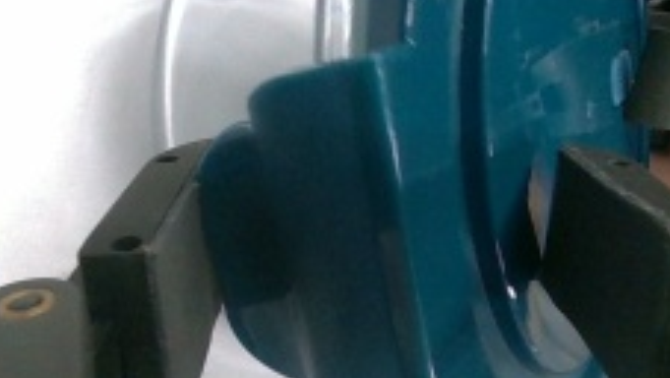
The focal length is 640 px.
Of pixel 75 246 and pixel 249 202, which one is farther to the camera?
pixel 75 246

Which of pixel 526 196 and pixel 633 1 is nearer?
pixel 526 196

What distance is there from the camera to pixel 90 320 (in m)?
0.070

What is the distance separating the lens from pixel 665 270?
7.5cm

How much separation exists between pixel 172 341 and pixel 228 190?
0.025 metres

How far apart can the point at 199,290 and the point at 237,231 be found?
1.1cm

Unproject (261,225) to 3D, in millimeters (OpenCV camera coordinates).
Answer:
(-11, 6, 95)

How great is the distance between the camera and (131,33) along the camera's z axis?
0.492ft

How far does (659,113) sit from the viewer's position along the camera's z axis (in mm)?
156

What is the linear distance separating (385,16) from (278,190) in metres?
0.026

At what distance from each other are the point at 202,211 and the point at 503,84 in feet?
0.161

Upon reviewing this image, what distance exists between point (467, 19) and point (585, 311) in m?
0.046

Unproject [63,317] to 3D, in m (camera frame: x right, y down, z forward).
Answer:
(-0.029, 0.014, 0.068)

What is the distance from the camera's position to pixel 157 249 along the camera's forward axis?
0.076 meters

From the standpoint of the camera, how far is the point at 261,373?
0.157m

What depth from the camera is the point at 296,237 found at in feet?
0.282

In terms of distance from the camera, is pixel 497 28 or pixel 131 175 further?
pixel 131 175

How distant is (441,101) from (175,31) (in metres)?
0.081

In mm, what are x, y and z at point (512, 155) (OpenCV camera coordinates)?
(28, -5, 99)

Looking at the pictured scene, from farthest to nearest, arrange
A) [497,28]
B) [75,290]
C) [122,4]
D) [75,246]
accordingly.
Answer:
[122,4] → [75,246] → [497,28] → [75,290]

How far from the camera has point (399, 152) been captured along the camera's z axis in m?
0.077

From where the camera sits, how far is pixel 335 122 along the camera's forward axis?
3.04 inches

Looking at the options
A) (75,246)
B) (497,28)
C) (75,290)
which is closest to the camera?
(75,290)
